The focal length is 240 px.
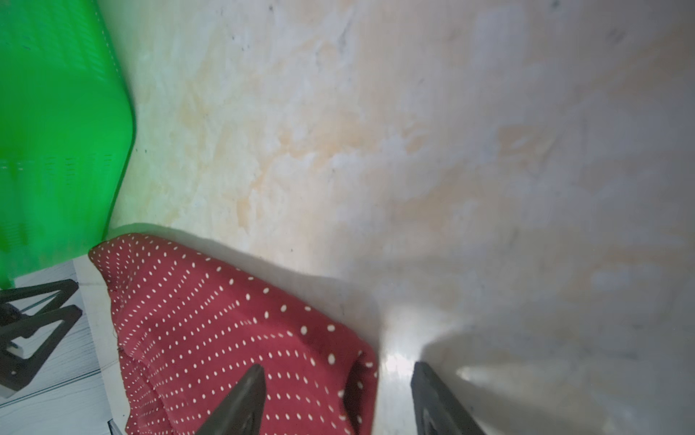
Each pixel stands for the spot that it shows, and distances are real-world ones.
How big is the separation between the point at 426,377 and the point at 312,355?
1.84 inches

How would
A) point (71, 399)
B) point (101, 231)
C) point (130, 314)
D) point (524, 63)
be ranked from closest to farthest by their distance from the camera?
point (524, 63) → point (130, 314) → point (101, 231) → point (71, 399)

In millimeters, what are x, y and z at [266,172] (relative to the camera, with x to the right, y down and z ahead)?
(-40, -25, 127)

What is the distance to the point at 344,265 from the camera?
10.6 cm

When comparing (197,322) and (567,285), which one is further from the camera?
(197,322)

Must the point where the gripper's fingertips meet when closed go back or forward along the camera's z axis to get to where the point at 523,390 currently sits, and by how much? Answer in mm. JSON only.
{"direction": "back", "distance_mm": 23}

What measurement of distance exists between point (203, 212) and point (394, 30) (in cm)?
15.7

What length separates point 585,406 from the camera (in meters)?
0.07

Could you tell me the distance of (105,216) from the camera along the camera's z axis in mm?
274

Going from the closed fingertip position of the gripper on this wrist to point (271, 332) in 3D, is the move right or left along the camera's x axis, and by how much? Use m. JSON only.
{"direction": "left", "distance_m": 0.036}

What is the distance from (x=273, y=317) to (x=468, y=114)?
11.2 centimetres

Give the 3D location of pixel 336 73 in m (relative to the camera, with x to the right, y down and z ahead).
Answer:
(-0.002, -0.054, 0.094)

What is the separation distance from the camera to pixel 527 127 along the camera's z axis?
64mm

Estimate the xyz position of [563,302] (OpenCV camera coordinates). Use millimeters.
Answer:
(59, 20, 65)

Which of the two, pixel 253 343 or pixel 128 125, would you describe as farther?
pixel 128 125

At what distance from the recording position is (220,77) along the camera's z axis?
136 millimetres

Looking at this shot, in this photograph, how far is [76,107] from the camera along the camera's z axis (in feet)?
0.56

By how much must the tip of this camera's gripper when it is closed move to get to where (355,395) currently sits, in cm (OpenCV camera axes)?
(0.5, 1.8, 0.9)

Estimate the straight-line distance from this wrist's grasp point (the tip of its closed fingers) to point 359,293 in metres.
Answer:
0.03

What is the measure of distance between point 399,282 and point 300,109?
79mm

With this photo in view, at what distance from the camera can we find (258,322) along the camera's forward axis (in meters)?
0.13

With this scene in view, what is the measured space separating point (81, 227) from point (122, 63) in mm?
166

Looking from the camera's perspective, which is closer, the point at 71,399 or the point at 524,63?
the point at 524,63

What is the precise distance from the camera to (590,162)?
58 mm

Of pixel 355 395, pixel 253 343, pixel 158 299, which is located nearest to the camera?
pixel 355 395

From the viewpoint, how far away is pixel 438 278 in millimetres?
83
